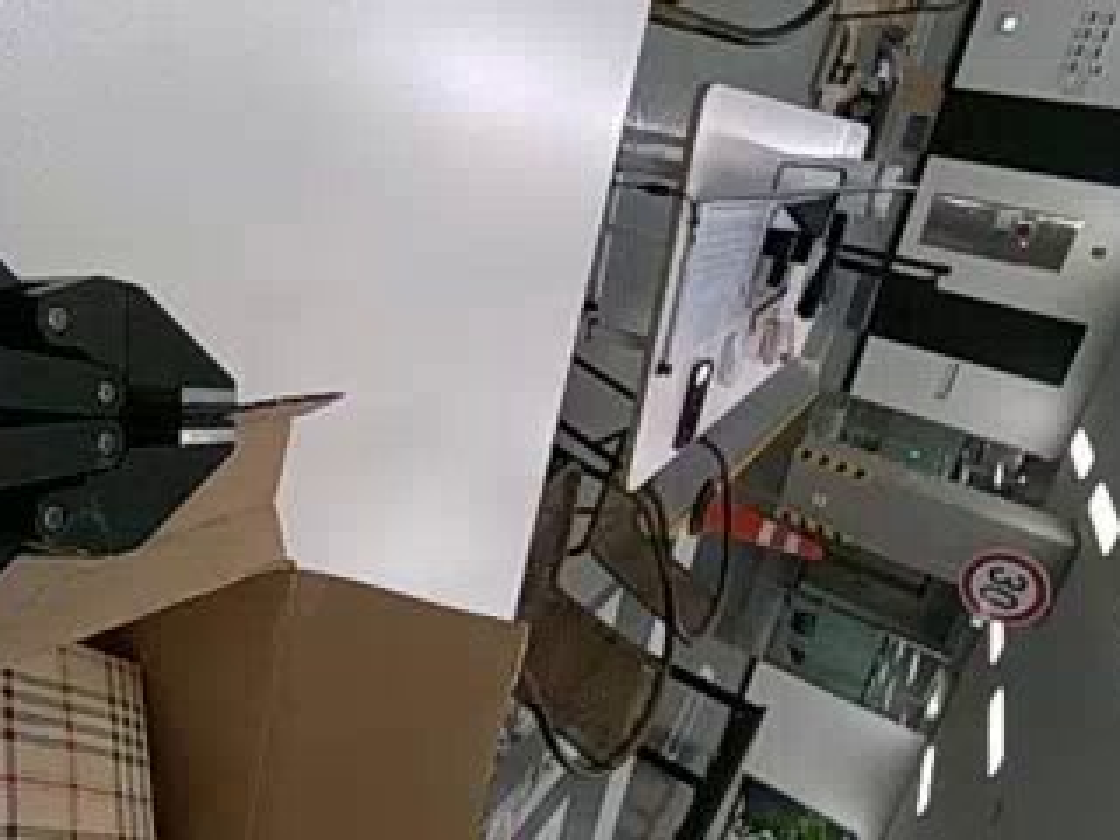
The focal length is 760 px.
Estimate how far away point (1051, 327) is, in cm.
868.9
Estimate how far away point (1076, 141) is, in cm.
821.0
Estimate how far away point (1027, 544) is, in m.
6.98
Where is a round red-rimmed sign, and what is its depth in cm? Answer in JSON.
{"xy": [1006, 579], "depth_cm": 430.1}
